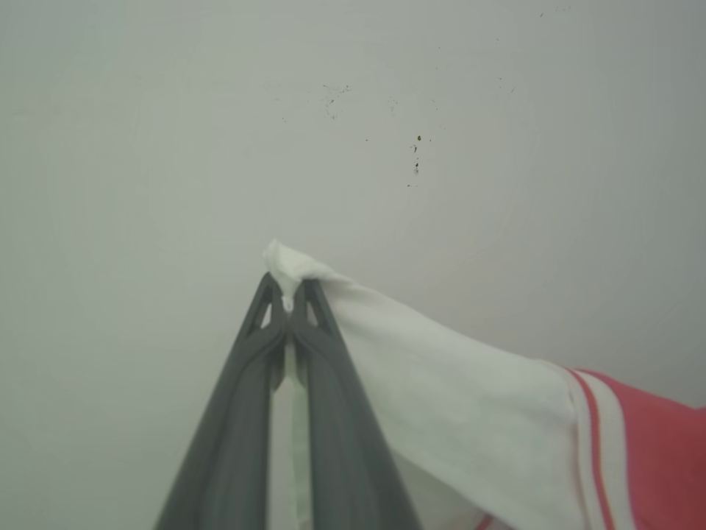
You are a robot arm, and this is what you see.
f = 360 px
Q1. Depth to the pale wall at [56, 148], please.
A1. 311 mm.

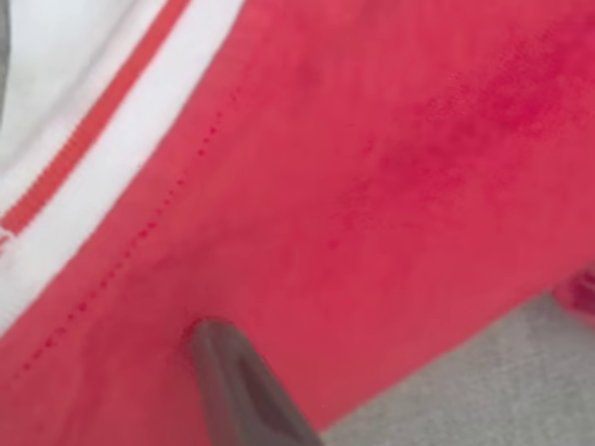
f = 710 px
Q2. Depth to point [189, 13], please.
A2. 121 mm.

